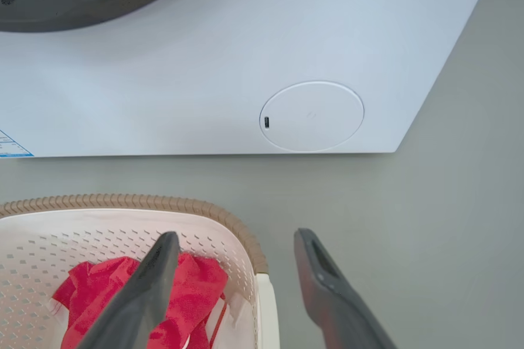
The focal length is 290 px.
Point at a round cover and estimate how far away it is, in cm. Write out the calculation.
Pixel: (310, 117)
Edge pixels: (260, 116), (363, 116)
Size in the image = 363 - 260 = 103 px
Real size ~ 9.6 cm
Distance from the camera = focal length * real size / size in the image = 290 * 9.6 / 103 = 27.0 cm
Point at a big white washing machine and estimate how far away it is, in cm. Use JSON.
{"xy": [178, 85], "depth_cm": 25.8}
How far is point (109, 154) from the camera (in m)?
0.398
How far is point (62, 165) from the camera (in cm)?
45.2
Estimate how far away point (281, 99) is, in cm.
26.1
